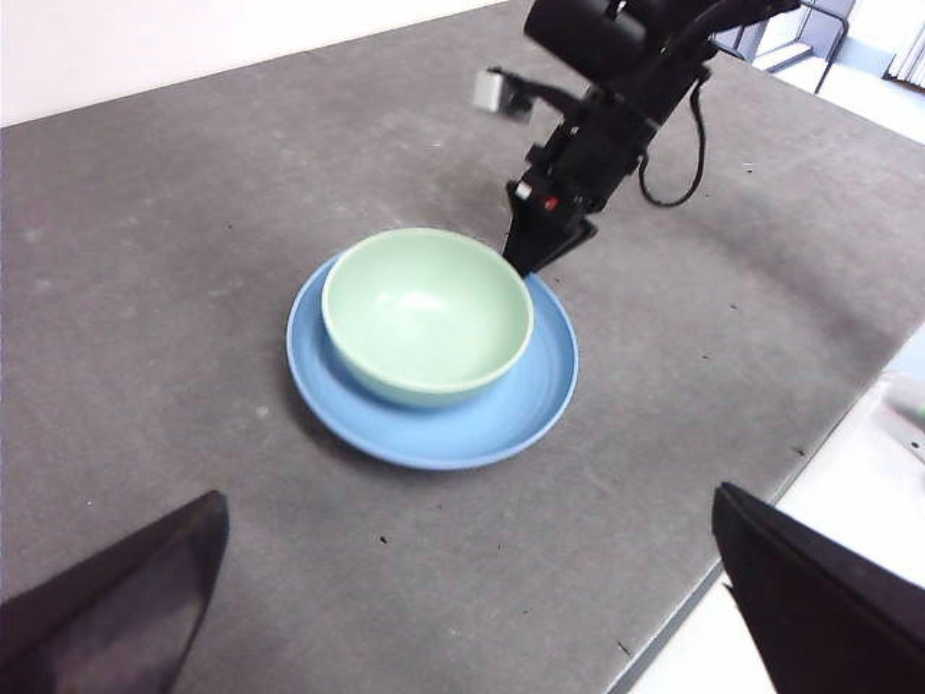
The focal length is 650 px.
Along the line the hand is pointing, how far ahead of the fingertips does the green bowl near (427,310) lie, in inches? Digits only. 15.1
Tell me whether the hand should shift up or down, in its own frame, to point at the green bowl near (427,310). down
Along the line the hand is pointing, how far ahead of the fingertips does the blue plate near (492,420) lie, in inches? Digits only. 12.6
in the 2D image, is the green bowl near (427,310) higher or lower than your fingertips higher
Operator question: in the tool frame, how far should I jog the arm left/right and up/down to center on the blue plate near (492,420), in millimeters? right by 12, down by 144
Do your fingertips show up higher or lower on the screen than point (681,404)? lower
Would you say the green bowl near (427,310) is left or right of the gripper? left
